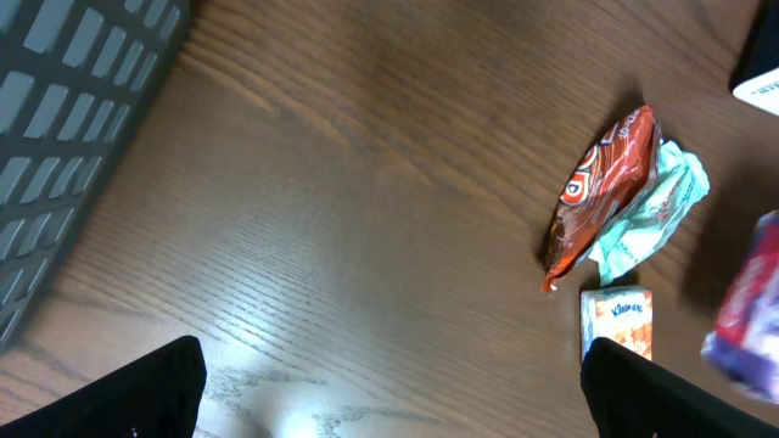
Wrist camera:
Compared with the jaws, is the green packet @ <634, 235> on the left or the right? right
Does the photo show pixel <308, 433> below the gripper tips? Yes
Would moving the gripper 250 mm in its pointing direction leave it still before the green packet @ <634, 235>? No
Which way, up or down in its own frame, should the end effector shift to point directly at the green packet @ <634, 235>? Down
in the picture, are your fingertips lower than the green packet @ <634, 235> Yes
